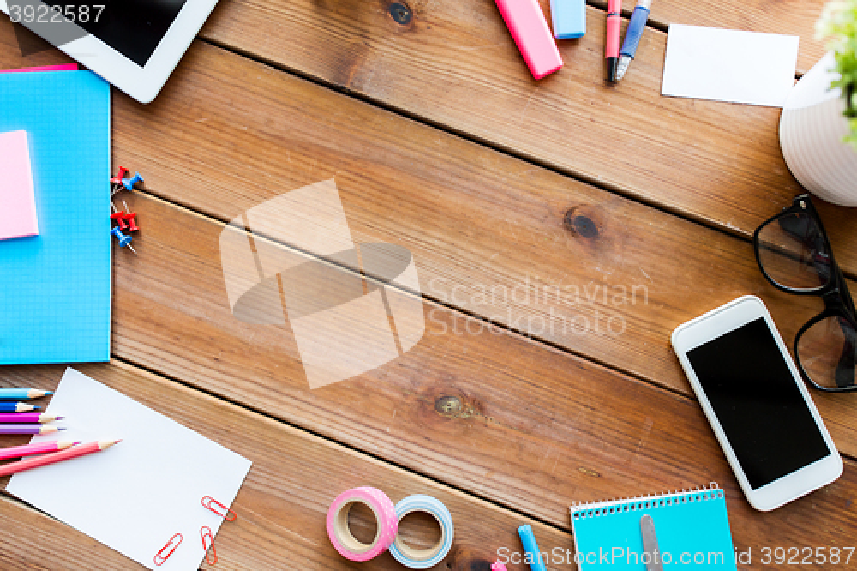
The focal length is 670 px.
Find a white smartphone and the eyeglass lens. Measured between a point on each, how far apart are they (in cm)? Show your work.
White smartphone: at (756, 403), depth ≈ 41.5 cm
Eyeglass lens: at (794, 252), depth ≈ 41.4 cm
Gap in the image plane ≈ 9.6 cm
Depth gap = 41.5 - 41.4 = 0.1 cm
Total distance = √(gap in the image plane² + depth gap²) = √(9.6² + 0.1²) = 9.6 cm
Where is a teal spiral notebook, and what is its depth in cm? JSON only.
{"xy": [672, 530], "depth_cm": 42.0}
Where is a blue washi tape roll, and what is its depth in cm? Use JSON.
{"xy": [432, 551], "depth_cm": 40.7}
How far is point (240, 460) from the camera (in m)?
0.421
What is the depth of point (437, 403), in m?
0.423
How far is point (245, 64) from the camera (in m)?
0.419
